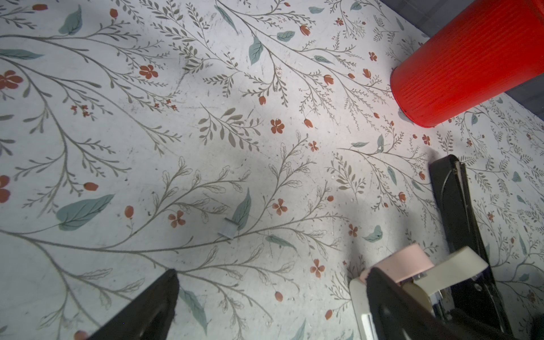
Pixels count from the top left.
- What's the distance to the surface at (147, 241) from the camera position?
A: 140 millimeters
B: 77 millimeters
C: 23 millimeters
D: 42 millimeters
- A
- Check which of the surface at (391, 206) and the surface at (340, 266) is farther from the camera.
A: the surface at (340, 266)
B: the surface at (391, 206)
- B
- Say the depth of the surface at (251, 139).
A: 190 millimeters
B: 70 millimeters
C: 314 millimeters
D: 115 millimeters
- A
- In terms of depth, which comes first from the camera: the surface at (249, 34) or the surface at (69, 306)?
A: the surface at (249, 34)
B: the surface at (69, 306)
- B
